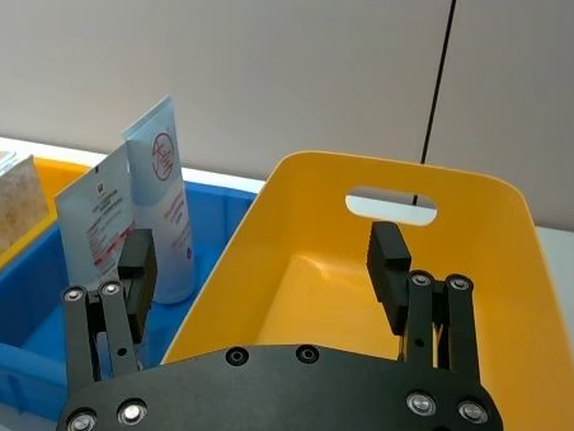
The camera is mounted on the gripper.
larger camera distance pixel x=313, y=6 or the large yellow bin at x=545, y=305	pixel x=313, y=6
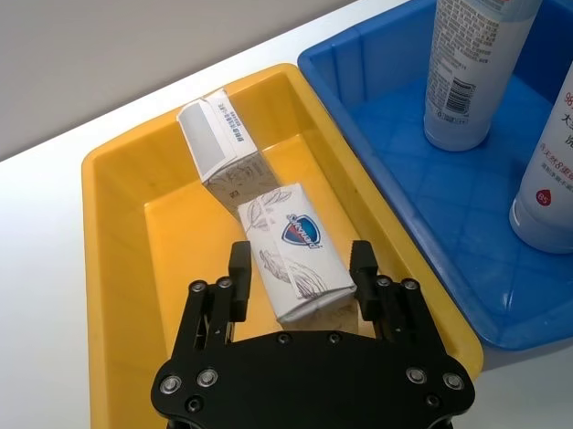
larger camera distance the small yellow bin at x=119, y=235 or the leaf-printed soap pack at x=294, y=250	small yellow bin
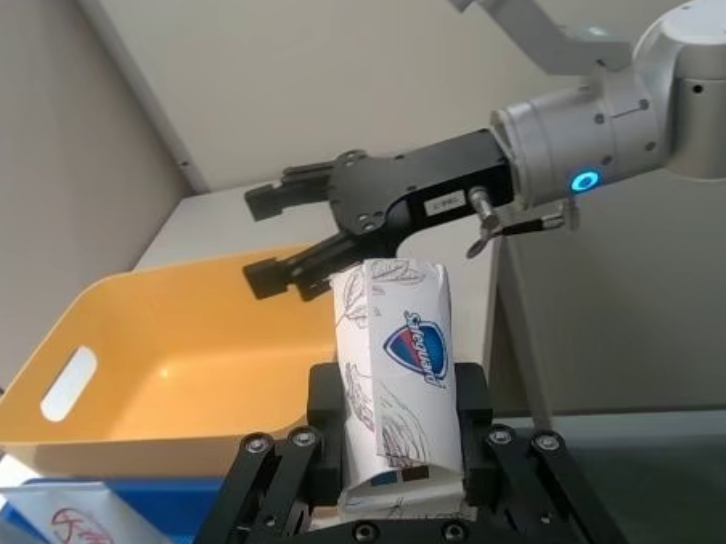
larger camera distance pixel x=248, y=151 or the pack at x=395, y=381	pixel x=248, y=151
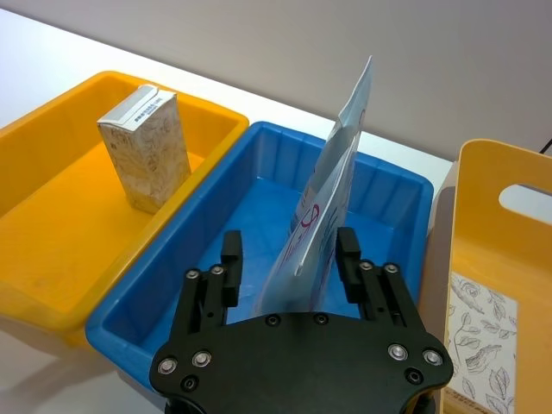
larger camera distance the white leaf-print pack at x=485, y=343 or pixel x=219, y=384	white leaf-print pack at x=485, y=343
